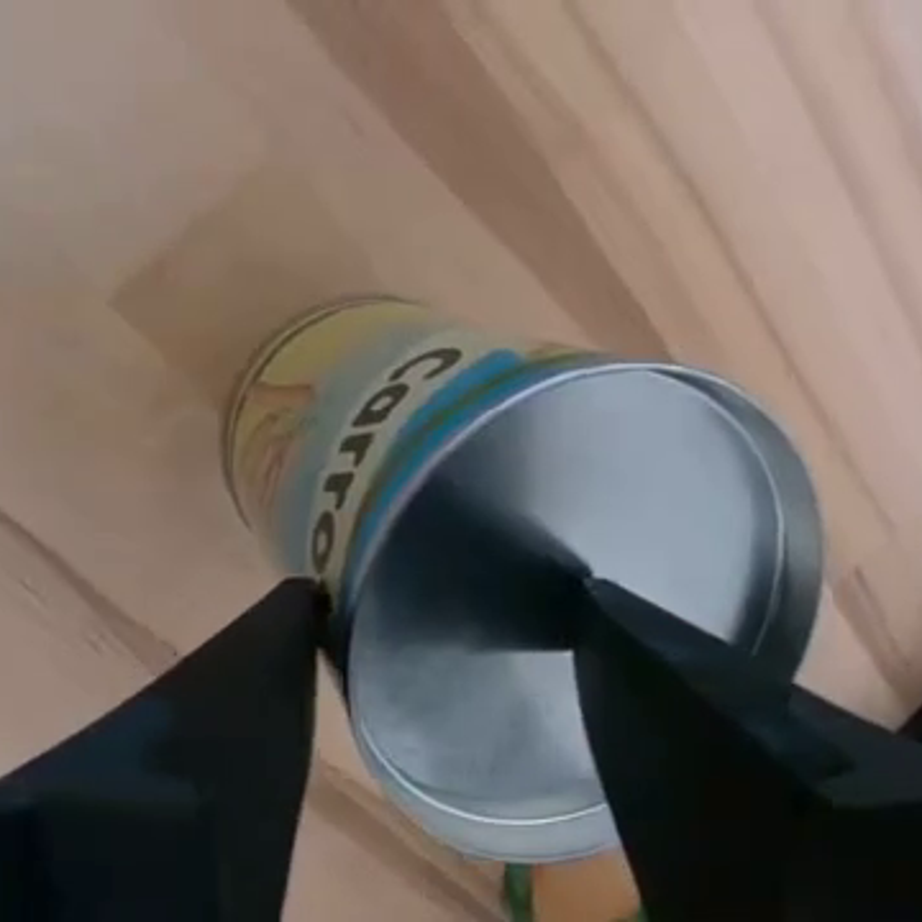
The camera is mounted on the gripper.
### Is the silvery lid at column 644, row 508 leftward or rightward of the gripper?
right

